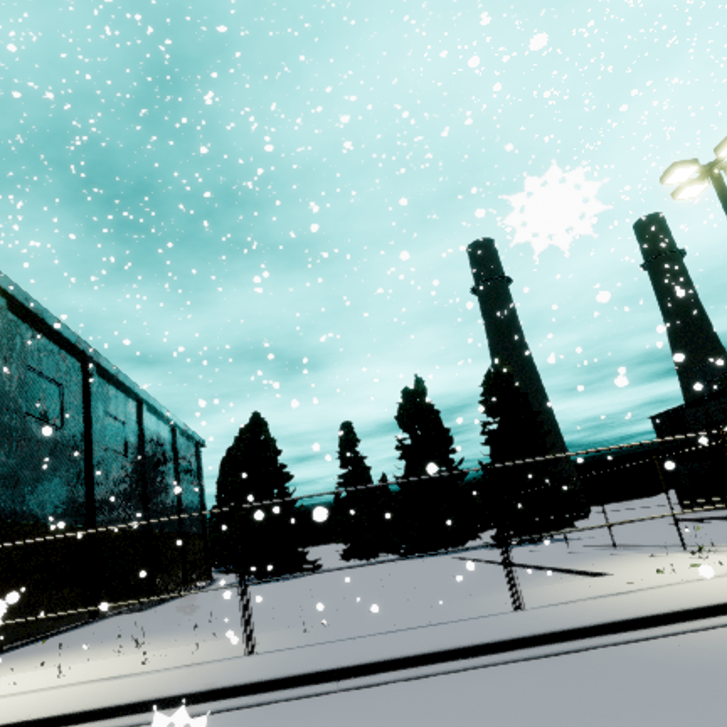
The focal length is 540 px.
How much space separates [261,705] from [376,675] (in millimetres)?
1841

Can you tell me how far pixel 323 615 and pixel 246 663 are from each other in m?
6.83

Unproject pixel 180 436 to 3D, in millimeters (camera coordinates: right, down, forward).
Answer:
(-19482, 7910, 54942)

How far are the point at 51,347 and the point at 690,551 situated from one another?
3080 cm

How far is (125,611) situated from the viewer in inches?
1248

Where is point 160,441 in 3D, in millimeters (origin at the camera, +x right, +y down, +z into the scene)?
(-18615, 7271, 47164)

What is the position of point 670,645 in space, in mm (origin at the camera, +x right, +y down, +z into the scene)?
(4446, 4170, 8161)

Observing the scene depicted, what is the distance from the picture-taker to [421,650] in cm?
869

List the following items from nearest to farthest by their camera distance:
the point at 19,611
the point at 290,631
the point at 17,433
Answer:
the point at 290,631, the point at 19,611, the point at 17,433

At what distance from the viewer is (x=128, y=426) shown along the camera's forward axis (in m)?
39.3

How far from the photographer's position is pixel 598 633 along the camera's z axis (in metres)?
8.95

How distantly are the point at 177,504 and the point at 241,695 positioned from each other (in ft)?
146

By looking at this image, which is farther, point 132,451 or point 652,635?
point 132,451

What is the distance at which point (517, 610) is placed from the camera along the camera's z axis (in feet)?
36.7

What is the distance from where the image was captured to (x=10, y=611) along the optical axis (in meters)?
21.0

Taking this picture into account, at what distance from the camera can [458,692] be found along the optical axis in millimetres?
7239

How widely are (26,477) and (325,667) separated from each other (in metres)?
21.8

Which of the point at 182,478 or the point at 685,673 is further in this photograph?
the point at 182,478

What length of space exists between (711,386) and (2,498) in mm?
89530

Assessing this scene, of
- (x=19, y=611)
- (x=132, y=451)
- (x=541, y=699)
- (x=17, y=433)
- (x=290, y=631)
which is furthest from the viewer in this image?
(x=132, y=451)

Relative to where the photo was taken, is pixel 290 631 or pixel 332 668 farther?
pixel 290 631

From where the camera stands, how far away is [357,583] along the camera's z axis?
25.9 m

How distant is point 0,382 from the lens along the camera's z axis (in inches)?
877
